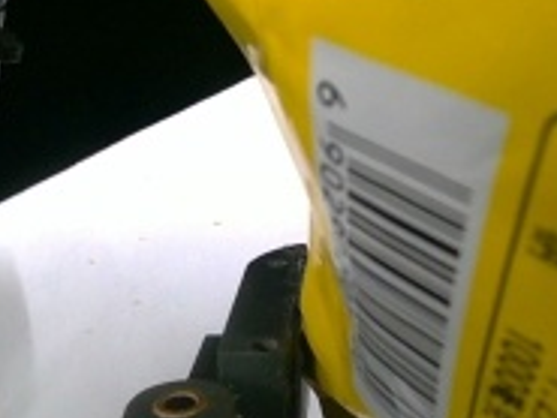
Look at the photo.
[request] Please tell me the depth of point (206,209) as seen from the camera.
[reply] 0.327 metres.
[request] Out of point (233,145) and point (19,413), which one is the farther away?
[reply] Point (233,145).
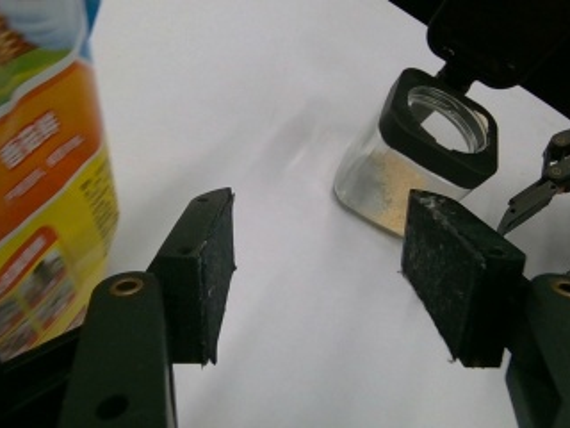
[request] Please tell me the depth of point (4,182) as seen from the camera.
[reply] 0.096 metres.
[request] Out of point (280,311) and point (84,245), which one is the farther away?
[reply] Point (280,311).
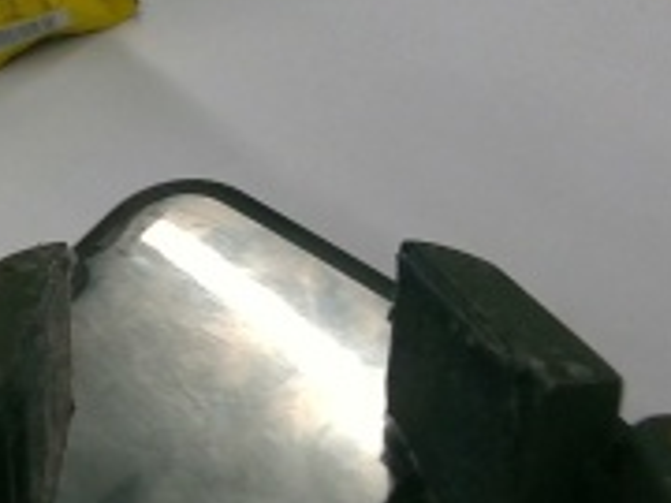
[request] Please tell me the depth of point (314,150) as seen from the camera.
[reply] 0.265 metres.
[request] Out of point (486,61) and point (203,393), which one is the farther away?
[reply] Point (486,61).
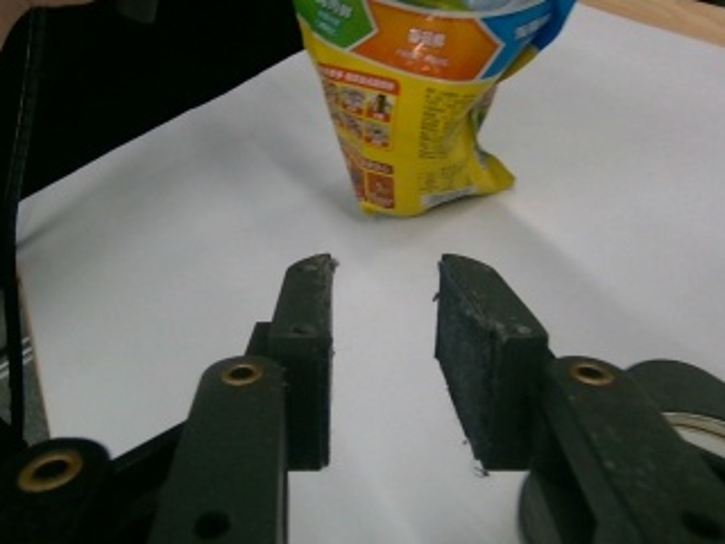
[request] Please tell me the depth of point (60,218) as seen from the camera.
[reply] 0.394 metres.
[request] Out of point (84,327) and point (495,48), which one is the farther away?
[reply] Point (84,327).
